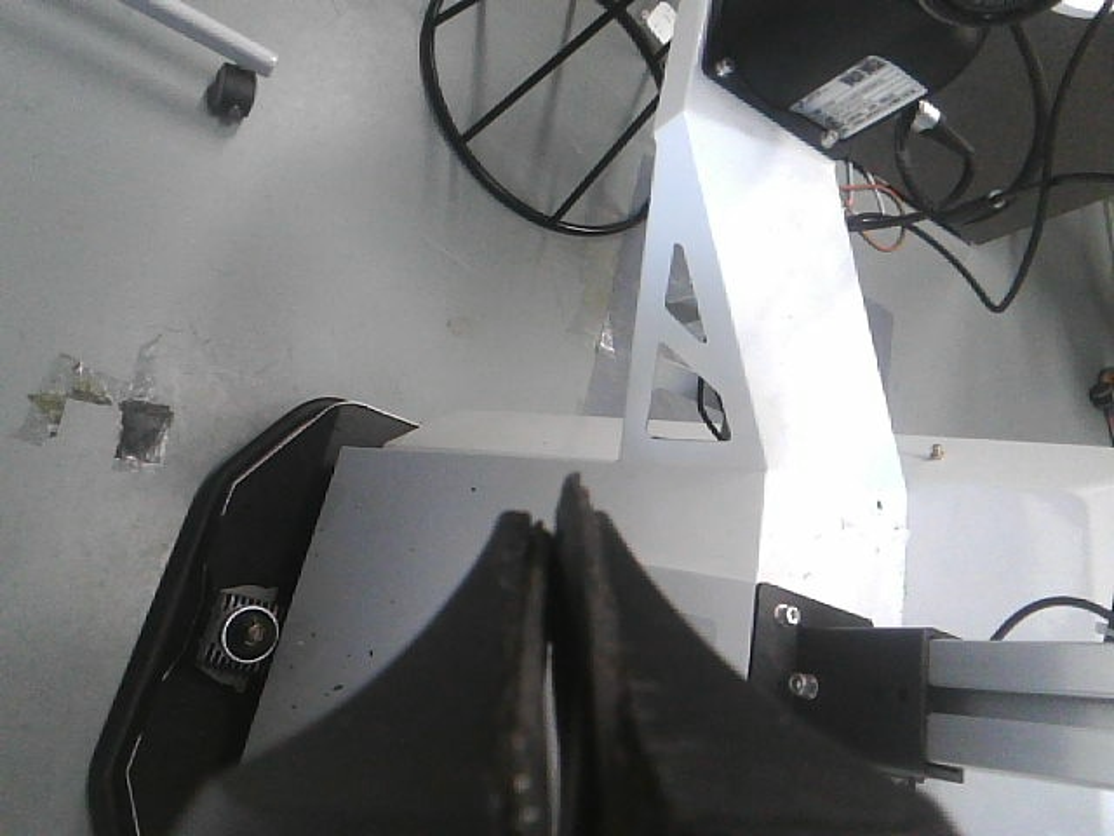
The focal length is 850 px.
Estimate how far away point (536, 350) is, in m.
1.25
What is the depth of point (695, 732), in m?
0.07
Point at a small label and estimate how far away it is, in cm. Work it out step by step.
Pixel: (876, 87)
Opposite edges: (814, 122), (904, 72)
Apparent span = √((904 − 814)² + (122 − 72)²) = 103 px
Real span ≈ 5.0 cm
Distance from the camera = focal length × real span ÷ apparent span = 850 × 5.0 ÷ 103 = 41.3 cm
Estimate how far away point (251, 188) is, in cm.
106.1
